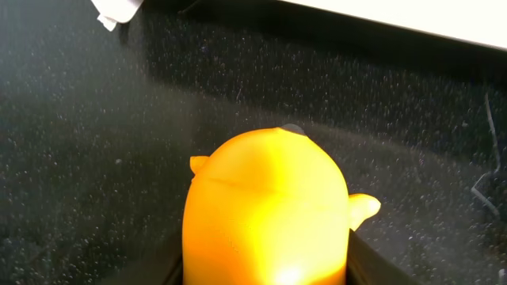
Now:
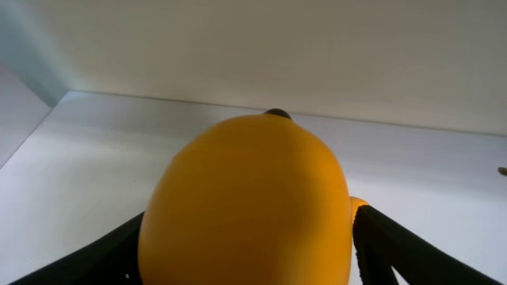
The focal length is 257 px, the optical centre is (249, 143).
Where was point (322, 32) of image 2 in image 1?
out of view
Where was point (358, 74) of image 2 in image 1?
out of view
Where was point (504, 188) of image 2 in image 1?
out of view
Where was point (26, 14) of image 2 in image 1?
out of view
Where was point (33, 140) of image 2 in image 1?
out of view
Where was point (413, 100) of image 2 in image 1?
out of view
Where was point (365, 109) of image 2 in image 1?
out of view
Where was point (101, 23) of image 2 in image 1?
out of view
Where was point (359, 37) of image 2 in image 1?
out of view
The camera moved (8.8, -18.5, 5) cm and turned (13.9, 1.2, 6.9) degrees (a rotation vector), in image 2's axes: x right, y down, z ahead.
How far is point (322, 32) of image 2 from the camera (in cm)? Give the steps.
Same point in image 1: out of view, so can't triangulate
Depth ≈ 17.4 cm
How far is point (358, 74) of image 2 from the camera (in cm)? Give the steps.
Same point in image 1: out of view, so can't triangulate
Depth ≈ 19.5 cm
